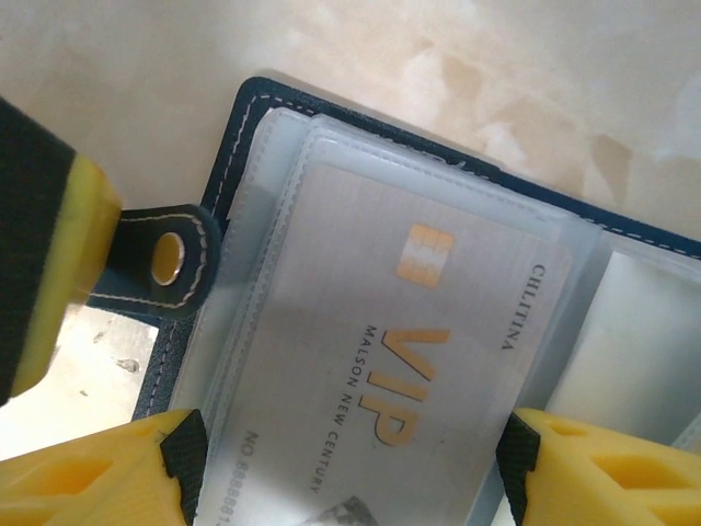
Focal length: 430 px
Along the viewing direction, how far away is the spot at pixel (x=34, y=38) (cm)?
9.7 cm.
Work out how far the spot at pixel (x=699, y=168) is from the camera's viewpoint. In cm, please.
9.1 cm.
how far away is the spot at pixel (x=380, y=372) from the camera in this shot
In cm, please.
8.7 cm.
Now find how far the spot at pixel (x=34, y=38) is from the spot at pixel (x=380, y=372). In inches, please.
4.2 in.
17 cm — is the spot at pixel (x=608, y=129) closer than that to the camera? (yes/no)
Yes.
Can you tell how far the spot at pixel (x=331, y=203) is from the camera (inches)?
3.3 in.
